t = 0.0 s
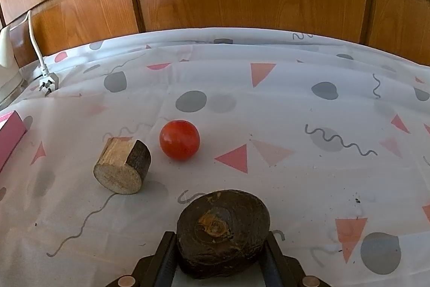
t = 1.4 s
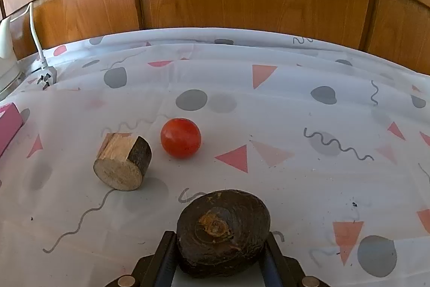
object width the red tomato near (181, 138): 2.9 centimeters
